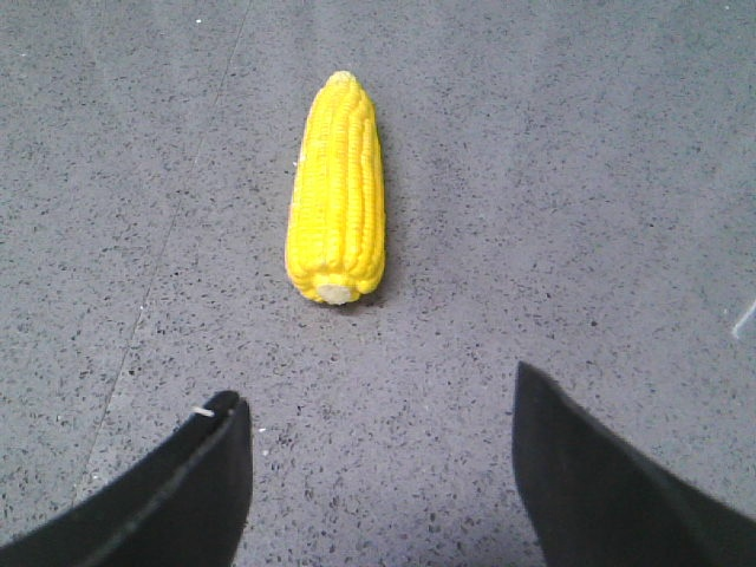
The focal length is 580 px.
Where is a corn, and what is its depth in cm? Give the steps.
Pixel: (337, 215)
Opposite edges: (294, 187), (383, 187)
Span in the image = 383 - 294 = 89 px
Real span ≈ 4.8 cm
Depth = focal length × real span / span in the image = 580 × 4.8 / 89 = 31.3 cm
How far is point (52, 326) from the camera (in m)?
0.295
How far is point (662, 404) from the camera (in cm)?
28.0
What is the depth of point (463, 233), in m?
0.344
